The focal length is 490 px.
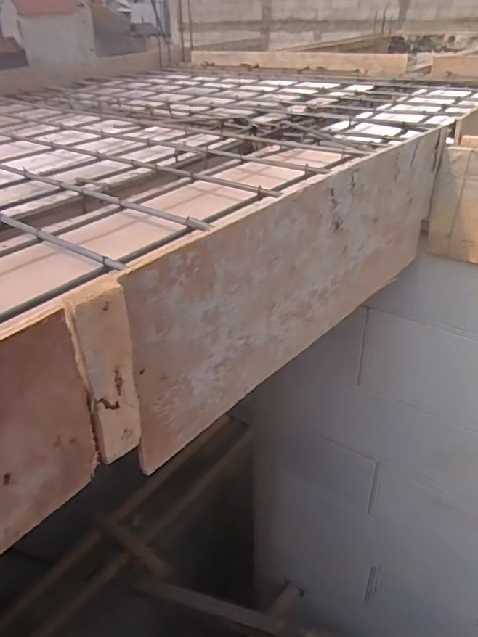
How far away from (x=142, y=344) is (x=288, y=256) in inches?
7.91

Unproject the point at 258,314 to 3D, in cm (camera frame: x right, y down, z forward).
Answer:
(2.0, -0.4, 50.1)

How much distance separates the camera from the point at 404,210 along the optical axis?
2.369ft

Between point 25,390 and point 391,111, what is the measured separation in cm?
104.0

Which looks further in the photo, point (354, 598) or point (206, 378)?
point (354, 598)

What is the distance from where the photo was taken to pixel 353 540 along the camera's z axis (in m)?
1.409

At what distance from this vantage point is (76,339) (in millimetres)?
324

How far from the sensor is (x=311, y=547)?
1534 mm

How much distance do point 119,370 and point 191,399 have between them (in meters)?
0.115

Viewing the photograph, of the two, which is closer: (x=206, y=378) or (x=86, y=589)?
(x=206, y=378)

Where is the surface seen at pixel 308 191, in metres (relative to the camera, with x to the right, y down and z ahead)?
(0.071, -0.130, 0.500)

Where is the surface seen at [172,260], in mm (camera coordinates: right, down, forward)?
(-50, -44, 370)

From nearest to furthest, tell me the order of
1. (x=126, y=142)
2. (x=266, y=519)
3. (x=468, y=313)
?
1. (x=468, y=313)
2. (x=126, y=142)
3. (x=266, y=519)

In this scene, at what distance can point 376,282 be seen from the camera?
2.373 ft

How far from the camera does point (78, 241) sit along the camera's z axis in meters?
0.550

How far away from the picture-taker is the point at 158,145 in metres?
0.877

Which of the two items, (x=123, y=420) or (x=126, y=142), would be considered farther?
(x=126, y=142)

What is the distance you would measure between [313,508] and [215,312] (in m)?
1.226

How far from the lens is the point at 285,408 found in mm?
1376

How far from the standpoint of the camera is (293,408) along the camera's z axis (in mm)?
1362

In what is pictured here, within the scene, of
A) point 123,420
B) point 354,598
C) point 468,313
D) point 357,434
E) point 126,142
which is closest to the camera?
point 123,420

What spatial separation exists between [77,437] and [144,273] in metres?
0.131

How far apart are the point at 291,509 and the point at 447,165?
1165 millimetres
